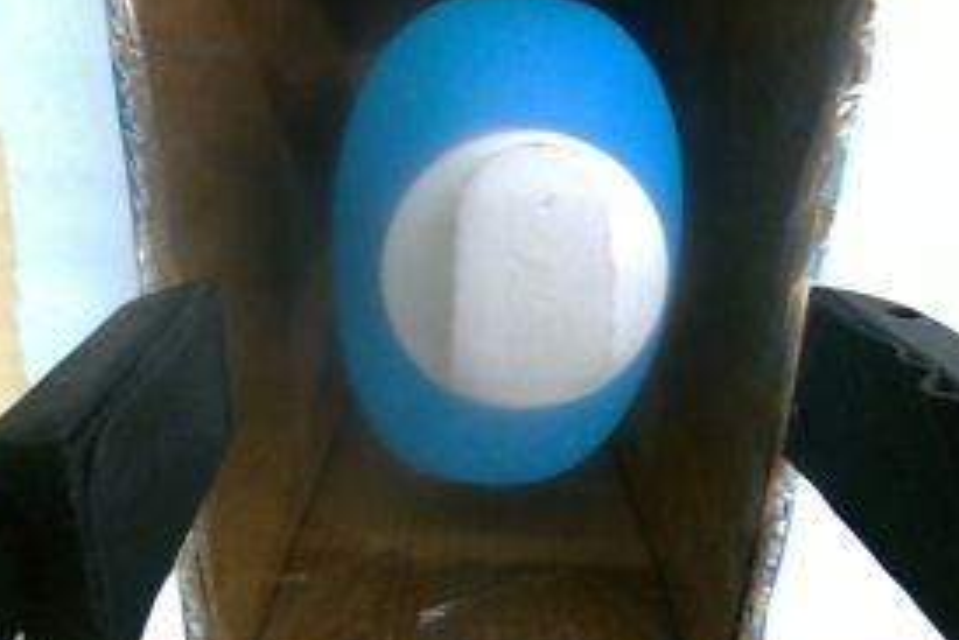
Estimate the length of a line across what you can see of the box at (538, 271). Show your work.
Physical span: about 9.8 cm
Opposite edges: (145, 271), (806, 271)
Apparent span = 806 - 145 = 661 px
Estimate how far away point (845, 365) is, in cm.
8.7
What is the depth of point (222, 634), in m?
0.14
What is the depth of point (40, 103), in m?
0.28
